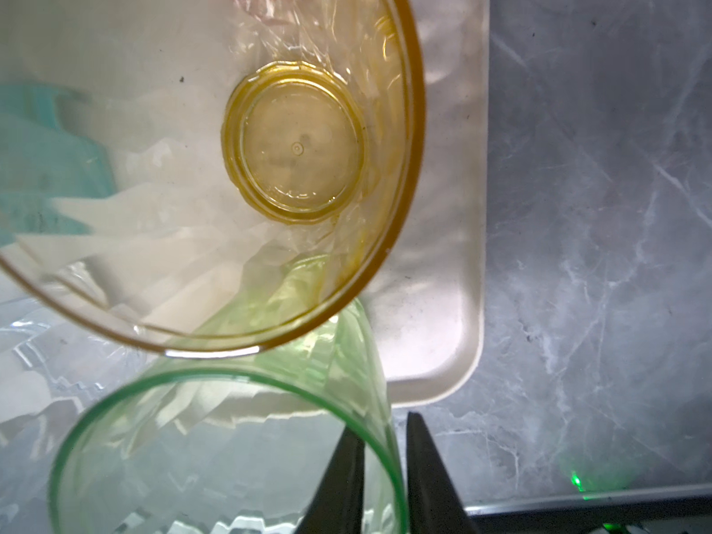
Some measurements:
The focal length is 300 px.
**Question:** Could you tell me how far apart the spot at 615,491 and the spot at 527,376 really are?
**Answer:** 11.1 cm

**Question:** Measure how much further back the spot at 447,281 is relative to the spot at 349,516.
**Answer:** 8.9 cm

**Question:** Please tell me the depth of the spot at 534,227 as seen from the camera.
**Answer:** 14.5 cm

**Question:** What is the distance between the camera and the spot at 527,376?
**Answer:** 16.8 cm

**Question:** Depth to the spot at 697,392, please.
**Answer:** 16.6 cm

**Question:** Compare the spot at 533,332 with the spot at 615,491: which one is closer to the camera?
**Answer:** The spot at 533,332

